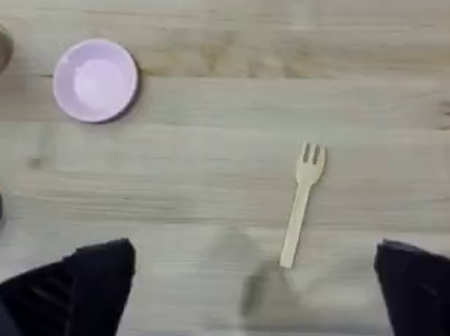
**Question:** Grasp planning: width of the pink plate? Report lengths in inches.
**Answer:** 3.1 inches

